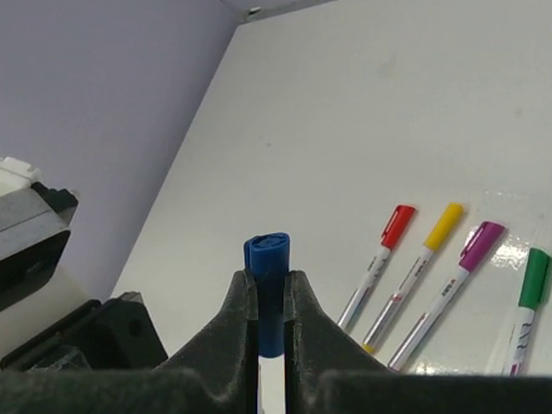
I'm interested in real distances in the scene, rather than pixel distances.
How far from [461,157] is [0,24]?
0.61 meters

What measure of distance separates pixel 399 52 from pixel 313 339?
1.616ft

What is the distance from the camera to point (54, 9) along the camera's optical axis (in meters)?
0.70

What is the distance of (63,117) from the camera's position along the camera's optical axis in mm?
728

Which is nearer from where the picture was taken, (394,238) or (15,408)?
(15,408)

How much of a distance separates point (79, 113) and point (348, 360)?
0.75 m

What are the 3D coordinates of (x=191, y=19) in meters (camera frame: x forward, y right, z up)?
(0.829, -0.141, 0.311)

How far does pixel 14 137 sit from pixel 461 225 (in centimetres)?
60.7

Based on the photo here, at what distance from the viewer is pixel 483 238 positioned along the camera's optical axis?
1.184 feet

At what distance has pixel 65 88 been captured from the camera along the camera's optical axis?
0.72 meters

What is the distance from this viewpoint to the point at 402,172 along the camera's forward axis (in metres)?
0.46

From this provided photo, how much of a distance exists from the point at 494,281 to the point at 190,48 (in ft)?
2.14

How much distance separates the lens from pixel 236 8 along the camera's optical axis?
2.801ft

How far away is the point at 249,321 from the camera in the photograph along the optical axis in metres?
0.10

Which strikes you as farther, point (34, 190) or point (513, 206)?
point (513, 206)

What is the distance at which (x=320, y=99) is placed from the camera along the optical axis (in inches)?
23.30

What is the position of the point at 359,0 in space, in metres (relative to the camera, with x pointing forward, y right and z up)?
(0.621, 0.104, 0.256)

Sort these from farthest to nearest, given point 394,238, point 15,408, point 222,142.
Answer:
point 222,142 → point 394,238 → point 15,408

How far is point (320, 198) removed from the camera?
51.9 cm

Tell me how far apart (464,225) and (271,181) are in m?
0.26

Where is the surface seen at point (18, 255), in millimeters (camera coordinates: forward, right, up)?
(167, -88, -17)

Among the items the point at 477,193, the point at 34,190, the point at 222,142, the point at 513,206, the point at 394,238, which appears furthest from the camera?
the point at 222,142

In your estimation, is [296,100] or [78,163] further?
[78,163]
